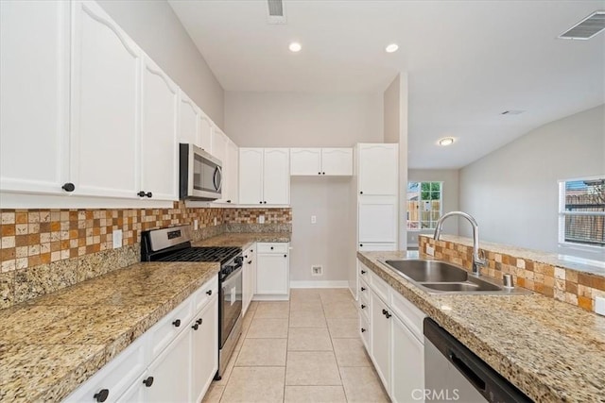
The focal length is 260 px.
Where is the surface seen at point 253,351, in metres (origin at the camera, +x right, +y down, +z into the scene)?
(-0.44, 1.35, 2.38)

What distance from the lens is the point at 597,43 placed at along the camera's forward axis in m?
2.98

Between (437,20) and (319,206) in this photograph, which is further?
(319,206)

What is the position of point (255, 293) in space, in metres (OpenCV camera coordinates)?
(-0.63, 1.24, 3.54)

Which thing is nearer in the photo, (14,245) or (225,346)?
(14,245)

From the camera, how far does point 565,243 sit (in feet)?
17.0

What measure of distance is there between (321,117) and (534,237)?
5.47m

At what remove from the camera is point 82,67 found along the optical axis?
3.36ft

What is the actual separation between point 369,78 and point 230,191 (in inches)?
96.9

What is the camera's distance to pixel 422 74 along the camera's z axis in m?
3.58

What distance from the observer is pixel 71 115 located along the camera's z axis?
3.14 ft

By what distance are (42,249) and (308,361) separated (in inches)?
77.9

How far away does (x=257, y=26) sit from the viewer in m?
2.66

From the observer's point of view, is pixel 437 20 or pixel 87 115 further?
pixel 437 20

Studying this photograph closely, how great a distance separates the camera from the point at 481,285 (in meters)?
1.49

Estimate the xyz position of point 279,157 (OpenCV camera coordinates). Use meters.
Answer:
(-0.33, -0.64, 3.79)

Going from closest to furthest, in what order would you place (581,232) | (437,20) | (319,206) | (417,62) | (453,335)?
1. (453,335)
2. (437,20)
3. (417,62)
4. (319,206)
5. (581,232)

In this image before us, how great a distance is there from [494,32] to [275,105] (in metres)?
2.82

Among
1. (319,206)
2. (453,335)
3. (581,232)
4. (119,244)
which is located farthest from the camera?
(581,232)

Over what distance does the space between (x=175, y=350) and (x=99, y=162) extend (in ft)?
3.05

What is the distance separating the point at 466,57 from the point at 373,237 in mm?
2477

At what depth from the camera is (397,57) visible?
10.5ft

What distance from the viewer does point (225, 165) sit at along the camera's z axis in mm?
3189
